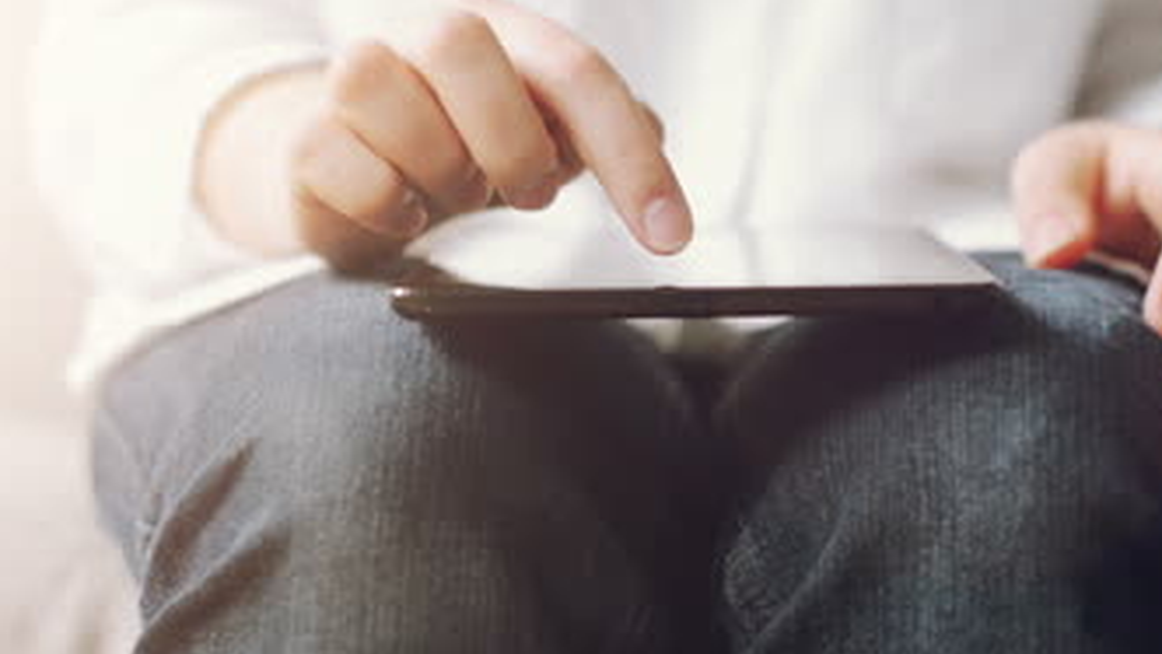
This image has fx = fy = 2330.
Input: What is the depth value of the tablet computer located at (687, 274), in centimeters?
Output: 80.4
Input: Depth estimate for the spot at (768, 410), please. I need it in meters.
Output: 0.826
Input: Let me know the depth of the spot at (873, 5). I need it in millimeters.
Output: 1078
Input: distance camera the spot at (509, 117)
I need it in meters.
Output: 0.781
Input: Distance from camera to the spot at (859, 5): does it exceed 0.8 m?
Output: yep
